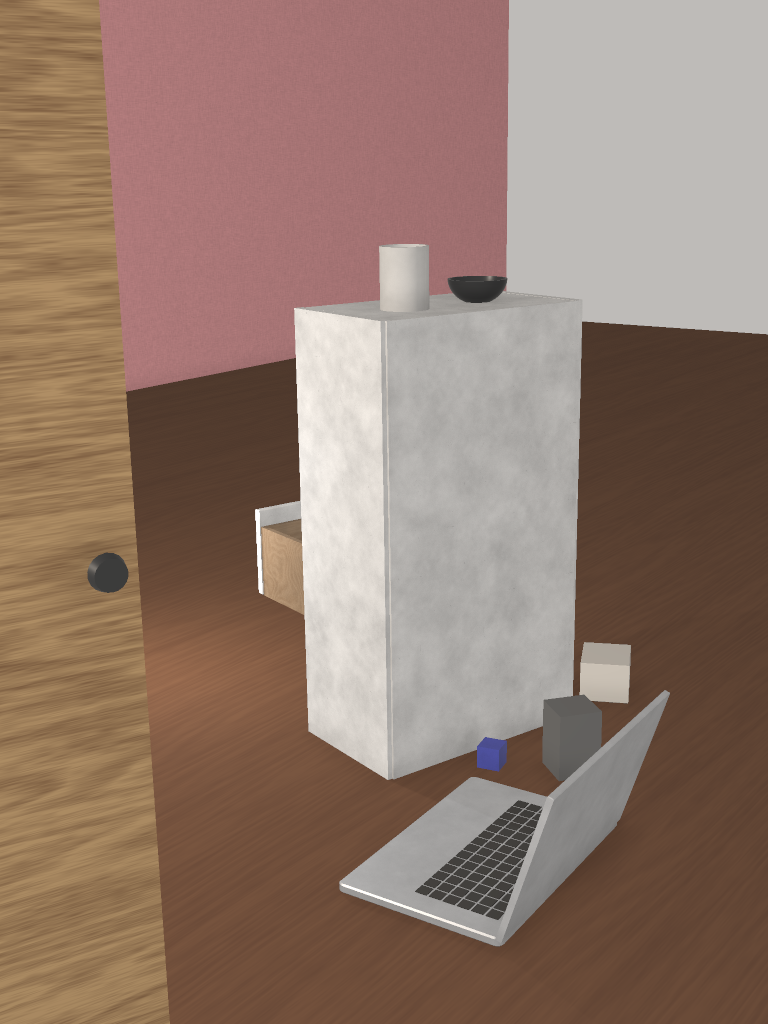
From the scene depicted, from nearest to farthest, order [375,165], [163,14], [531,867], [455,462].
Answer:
[531,867] → [455,462] → [163,14] → [375,165]

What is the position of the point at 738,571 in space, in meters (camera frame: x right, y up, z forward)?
(0.742, -0.125, 2.711)

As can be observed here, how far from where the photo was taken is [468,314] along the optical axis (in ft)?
5.707

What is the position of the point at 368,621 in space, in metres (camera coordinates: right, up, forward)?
(-0.022, -0.152, 1.803)

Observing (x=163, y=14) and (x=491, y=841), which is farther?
(x=163, y=14)

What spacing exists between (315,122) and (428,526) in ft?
13.645

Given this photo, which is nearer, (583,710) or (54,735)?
(54,735)

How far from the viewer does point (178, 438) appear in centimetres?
408.6

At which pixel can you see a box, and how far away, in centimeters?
(605, 672), 206.5 centimeters

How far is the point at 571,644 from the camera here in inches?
78.60

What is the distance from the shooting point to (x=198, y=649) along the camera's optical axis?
91.72 inches

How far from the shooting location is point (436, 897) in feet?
4.976

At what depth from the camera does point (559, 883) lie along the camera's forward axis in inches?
61.27

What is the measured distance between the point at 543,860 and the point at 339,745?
549mm

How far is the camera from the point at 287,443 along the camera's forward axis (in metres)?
3.990

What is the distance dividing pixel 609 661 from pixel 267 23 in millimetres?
3951

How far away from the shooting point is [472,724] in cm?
190.4

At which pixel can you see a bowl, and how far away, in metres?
[477, 288], 1.822 metres

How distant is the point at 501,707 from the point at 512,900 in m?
0.538
